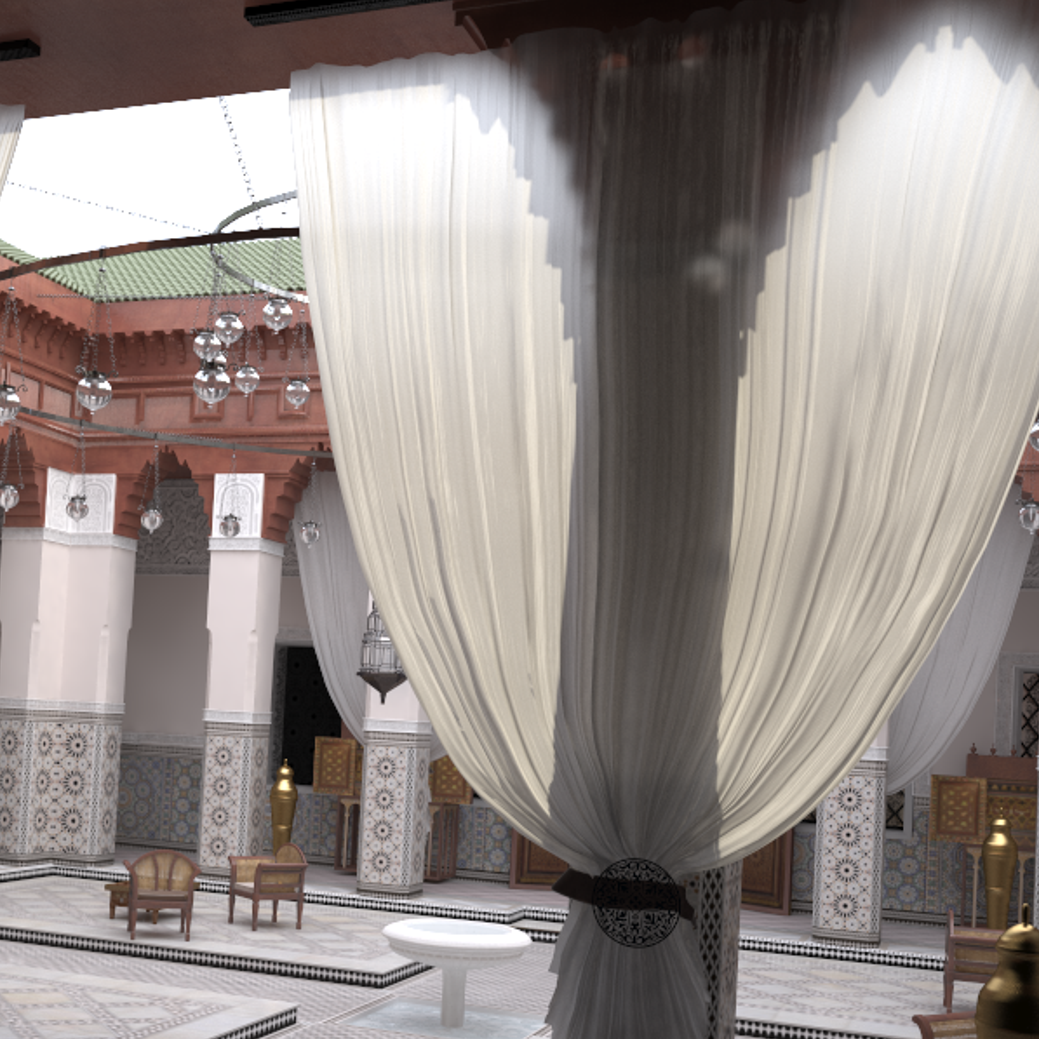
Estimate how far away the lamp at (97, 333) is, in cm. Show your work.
Edges: (106, 256), (80, 409)
Physical size ~ 33.9 cm
Size in pixels = sqrt((106 - 80)**2 + (409 - 256)**2) = 155 px
Focal length ~ 1540 px
Distance from the camera = focal length * physical size / size in pixels = 1540 * 33.9 / 155 = 336.8 cm
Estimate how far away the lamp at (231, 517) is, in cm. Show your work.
Edges: (233, 444), (233, 537)
Physical size ~ 35.2 cm
Size in pixels = 537 - 444 = 93 px
Distance from the camera = focal length * physical size / size in pixels = 1540 * 35.2 / 93 = 582.9 cm
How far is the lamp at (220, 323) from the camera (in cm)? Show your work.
Edges: (220, 256), (195, 395)
Physical size ~ 29.4 cm
Size in pixels = sqrt((220 - 195)**2 + (395 - 256)**2) = 141 px
Distance from the camera = focal length * physical size / size in pixels = 1540 * 29.4 / 141 = 321.1 cm
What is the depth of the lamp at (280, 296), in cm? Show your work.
Edges: (281, 193), (277, 333)
Physical size ~ 36.6 cm
Size in pixels = sqrt((281 - 277)**2 + (333 - 193)**2) = 140 px
Distance from the camera = focal length * physical size / size in pixels = 1540 * 36.6 / 140 = 402.6 cm
